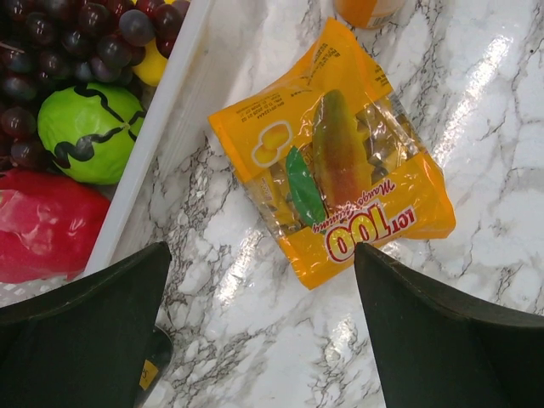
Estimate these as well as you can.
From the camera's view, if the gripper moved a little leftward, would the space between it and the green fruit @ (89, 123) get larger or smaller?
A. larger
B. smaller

B.

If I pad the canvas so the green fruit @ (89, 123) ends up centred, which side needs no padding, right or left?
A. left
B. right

B.

